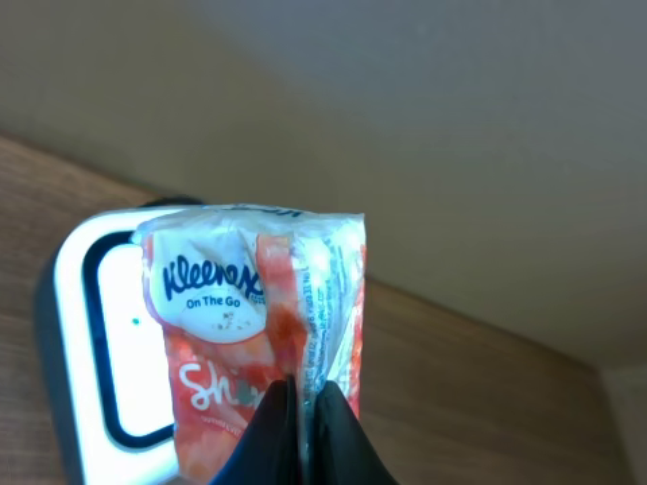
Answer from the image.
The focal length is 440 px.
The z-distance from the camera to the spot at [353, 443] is 0.065 m.
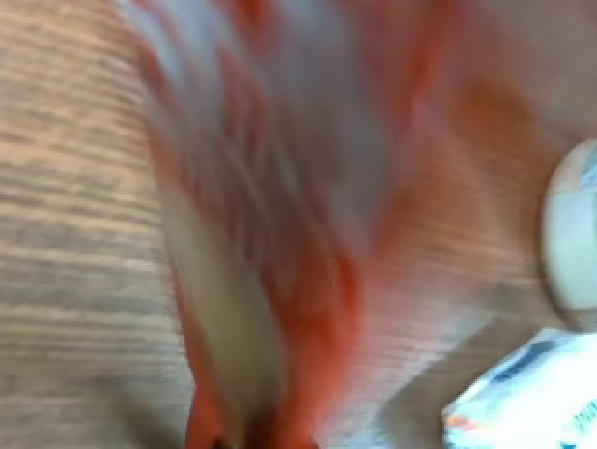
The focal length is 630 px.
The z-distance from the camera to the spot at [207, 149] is 0.138 m.
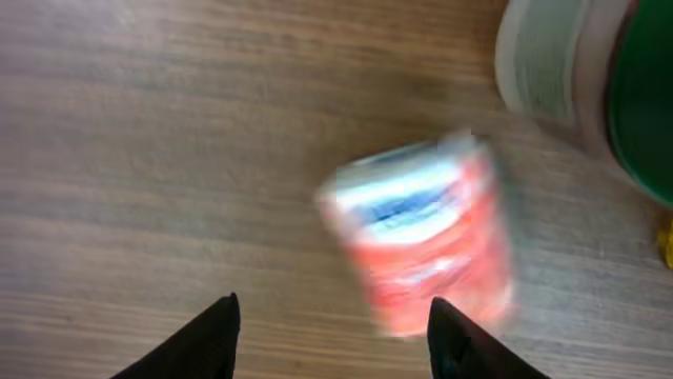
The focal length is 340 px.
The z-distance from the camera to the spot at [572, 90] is 0.072 m.
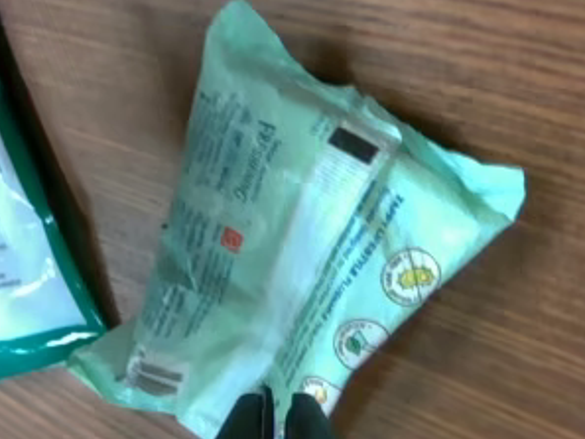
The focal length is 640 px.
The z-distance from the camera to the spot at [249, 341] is 0.166 m.
